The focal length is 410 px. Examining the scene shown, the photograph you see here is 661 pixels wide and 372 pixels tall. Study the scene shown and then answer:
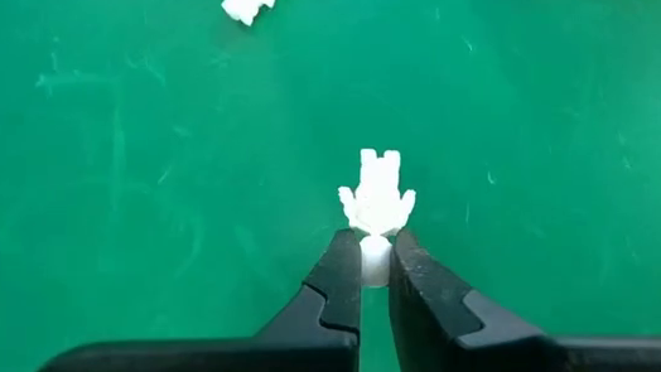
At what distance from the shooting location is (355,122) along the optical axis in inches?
6.11

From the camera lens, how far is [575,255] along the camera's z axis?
129 mm

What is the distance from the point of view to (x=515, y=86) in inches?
5.70

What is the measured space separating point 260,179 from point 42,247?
3.91 inches

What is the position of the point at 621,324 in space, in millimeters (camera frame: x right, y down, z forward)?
(91, 43, 123)

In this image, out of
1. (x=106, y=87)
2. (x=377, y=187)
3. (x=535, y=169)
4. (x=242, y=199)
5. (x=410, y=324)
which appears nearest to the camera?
(x=410, y=324)

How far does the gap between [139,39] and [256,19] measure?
5.6 cm

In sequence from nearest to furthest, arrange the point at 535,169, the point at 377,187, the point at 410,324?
the point at 410,324 < the point at 377,187 < the point at 535,169

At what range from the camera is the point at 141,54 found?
18.4 cm

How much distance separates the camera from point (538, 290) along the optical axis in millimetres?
130

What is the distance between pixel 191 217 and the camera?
0.533 ft

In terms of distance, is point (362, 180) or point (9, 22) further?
point (9, 22)

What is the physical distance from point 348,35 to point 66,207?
13.8cm

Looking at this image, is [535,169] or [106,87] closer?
[535,169]

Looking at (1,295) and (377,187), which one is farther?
(1,295)

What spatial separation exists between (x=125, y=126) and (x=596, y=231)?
0.185m

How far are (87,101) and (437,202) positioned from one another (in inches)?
6.19

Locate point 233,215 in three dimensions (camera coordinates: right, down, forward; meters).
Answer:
(-0.037, 0.011, 0.159)

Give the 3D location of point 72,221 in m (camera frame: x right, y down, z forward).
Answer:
(-0.108, 0.015, 0.174)

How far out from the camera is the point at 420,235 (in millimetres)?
142

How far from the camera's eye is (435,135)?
0.147 metres

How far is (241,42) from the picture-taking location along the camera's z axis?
0.570 feet

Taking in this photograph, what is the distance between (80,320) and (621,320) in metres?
0.194
